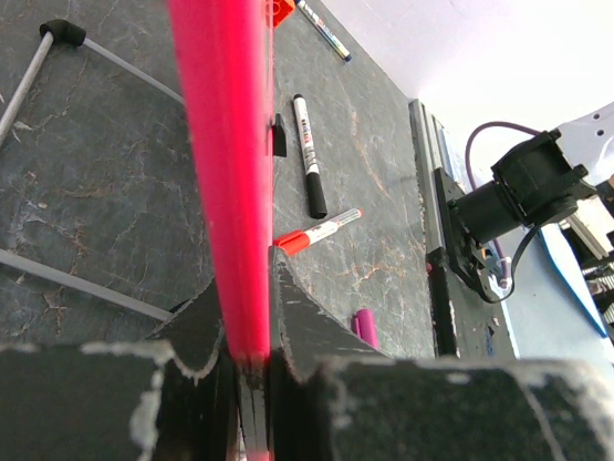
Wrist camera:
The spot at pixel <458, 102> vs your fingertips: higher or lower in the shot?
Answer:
Higher.
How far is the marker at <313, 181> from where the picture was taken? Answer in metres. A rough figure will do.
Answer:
0.38m.
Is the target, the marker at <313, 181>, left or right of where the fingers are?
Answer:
Right.
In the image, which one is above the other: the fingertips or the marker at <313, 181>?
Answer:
The marker at <313, 181>.
